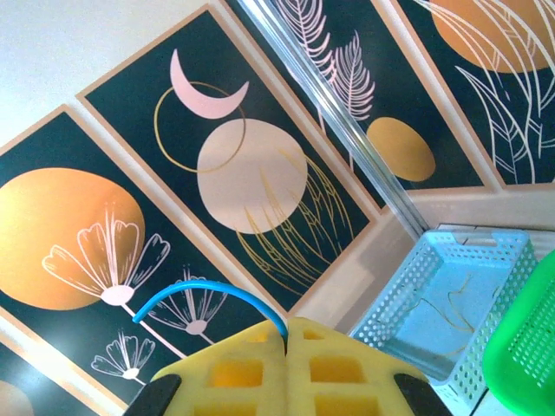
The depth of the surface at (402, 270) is 0.69 m.
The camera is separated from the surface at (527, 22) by 0.42 m.
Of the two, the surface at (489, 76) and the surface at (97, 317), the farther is the surface at (97, 317).
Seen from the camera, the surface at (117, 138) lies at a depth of 0.65 m.
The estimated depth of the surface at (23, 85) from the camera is 0.59 m.
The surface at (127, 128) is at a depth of 0.65 m.
